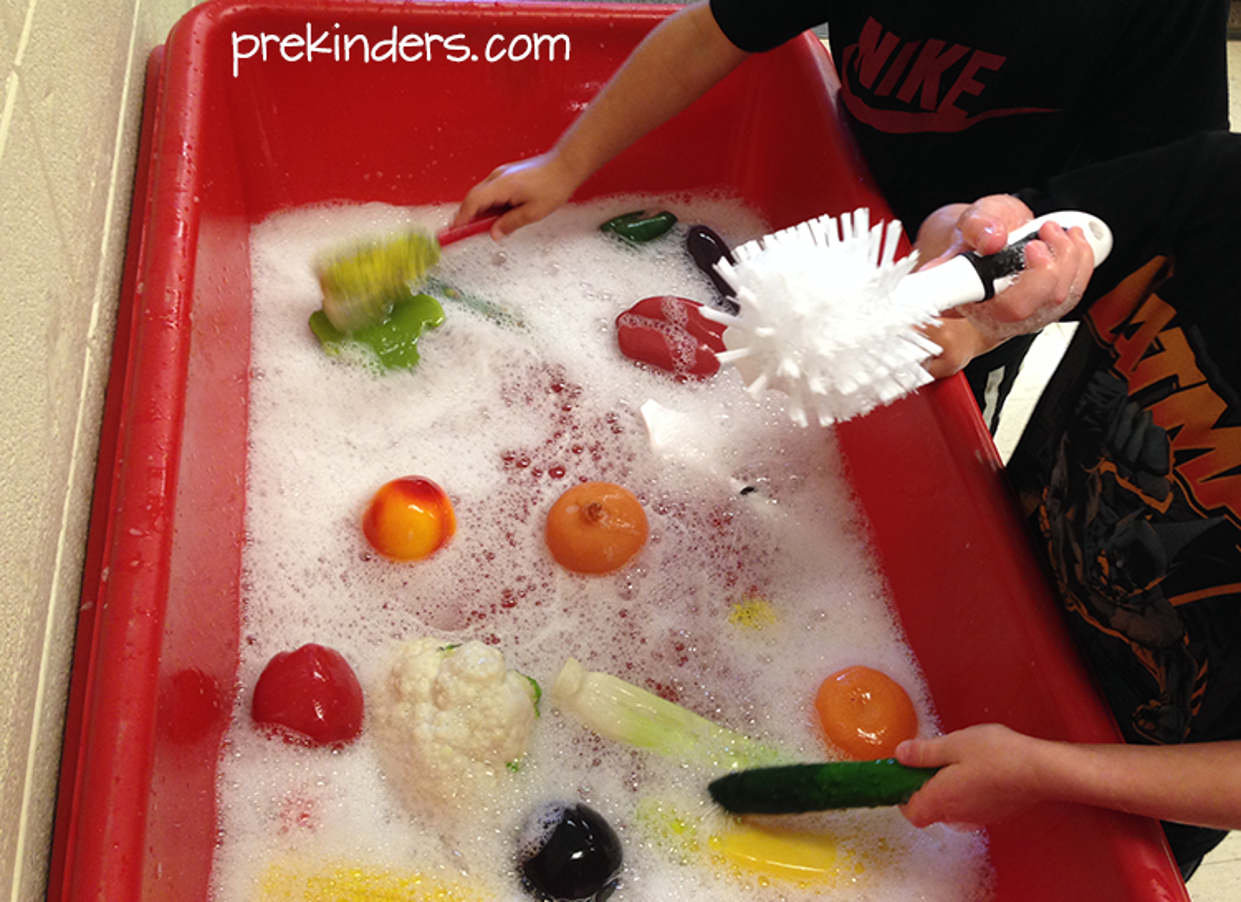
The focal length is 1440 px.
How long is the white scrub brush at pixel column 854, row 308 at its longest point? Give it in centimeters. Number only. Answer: 24.3
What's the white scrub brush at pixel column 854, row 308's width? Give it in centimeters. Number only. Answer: 11.5
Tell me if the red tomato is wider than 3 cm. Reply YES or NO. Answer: YES
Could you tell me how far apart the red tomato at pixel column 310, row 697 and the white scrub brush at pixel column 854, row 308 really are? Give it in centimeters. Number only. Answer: 47.8
